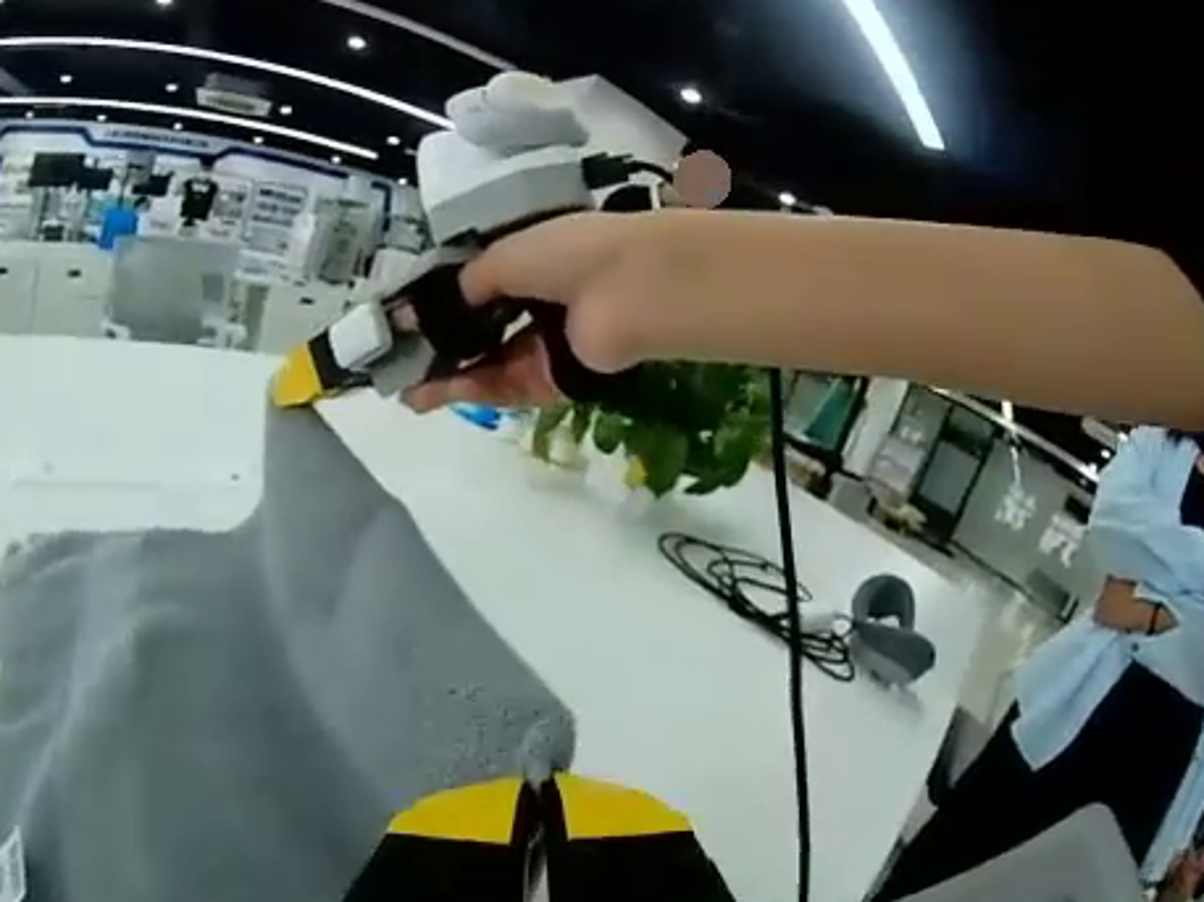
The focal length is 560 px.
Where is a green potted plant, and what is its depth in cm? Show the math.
Pixel: (695, 424)
Edge pixels: (534, 429), (768, 429)
Size in the image = 768 - 534 = 234 px
Physical size ≈ 32.4 cm
Distance = focal length × physical size / size in the image = 560 × 32.4 / 234 = 77.5 cm
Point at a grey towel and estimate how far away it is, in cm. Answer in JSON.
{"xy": [216, 713], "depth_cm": 24.2}
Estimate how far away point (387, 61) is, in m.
3.36
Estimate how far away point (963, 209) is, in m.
2.52
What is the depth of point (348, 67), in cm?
348.7
